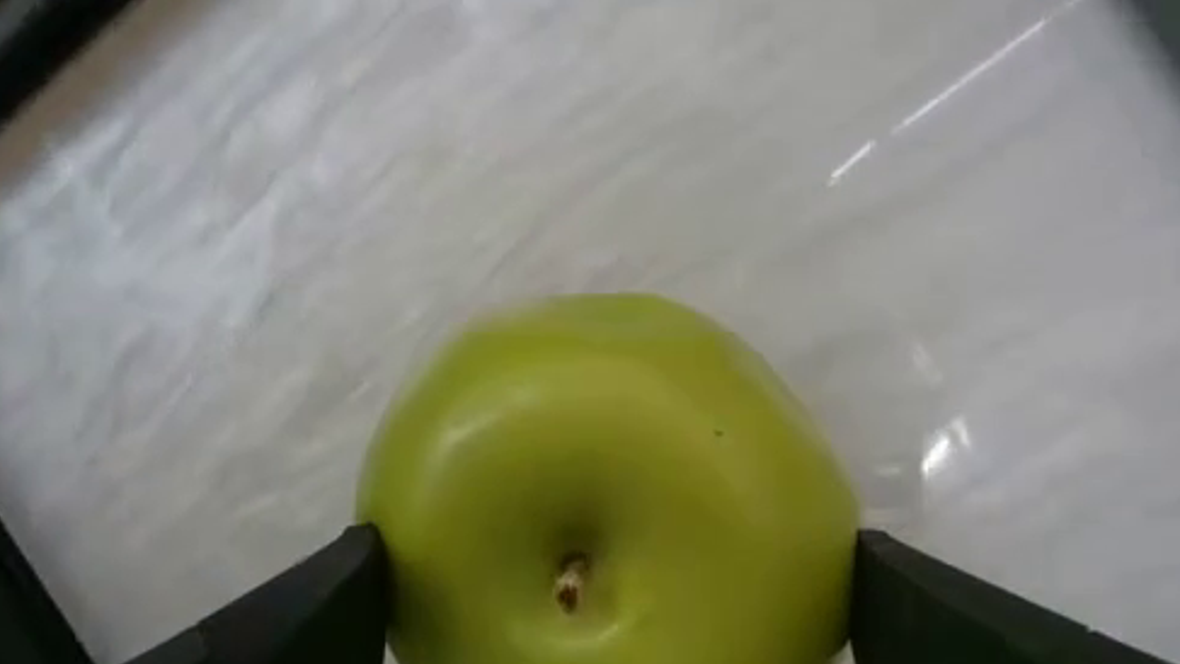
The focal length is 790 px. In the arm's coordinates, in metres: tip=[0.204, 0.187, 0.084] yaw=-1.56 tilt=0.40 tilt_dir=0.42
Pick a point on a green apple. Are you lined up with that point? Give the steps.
Green apple: at (609, 546)
Where the gripper would land: (619, 563)
Gap right in the picture ≈ -0.001 m
Gap up in the picture ≈ 0.003 m
Picture right, in the arm's axes = (cos(yaw), sin(yaw)) = (cos(-1.56), sin(-1.56)) = (0.011, -1.000)
Picture up, in the arm's axes = (-sin(yaw), cos(yaw)) = (1.000, 0.011)
Move = gap right × picture right + gap up × picture up = -0.001 × (0.011, -1.000) + 0.003 × (1.000, 0.011) = (0.003, 0.001) m
Target = tip + move = (0.204, 0.187) + (0.003, 0.001) = (0.207, 0.188) m
Length of the move = √(0.003² + 0.001²) = 0.003 m
Lined up (within 0.02 m)? 0.003 < 0.02, so yes
